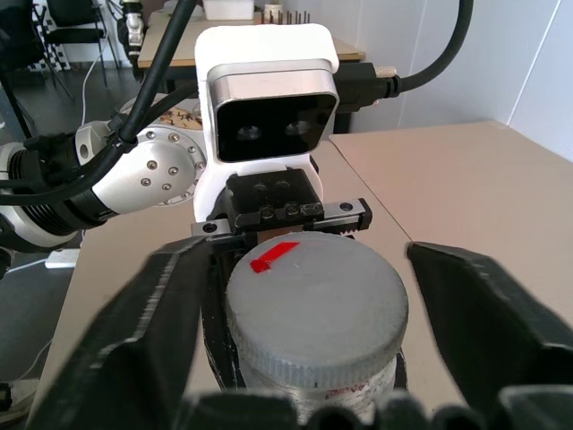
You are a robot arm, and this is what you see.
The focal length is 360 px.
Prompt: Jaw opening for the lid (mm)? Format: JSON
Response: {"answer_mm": 44}

